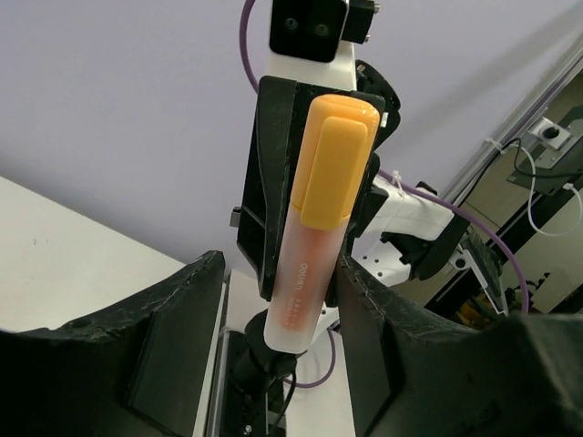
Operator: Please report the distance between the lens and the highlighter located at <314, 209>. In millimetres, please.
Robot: 128 mm from the camera.
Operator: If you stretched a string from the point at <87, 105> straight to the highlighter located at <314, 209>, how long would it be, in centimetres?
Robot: Around 66.3 cm.
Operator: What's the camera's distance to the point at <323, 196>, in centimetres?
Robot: About 12.5 cm from the camera.
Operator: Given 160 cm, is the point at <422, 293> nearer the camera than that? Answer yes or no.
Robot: No.
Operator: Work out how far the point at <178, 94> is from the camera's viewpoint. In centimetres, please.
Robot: 63.9 cm from the camera.
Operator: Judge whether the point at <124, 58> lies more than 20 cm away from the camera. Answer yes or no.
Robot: Yes.
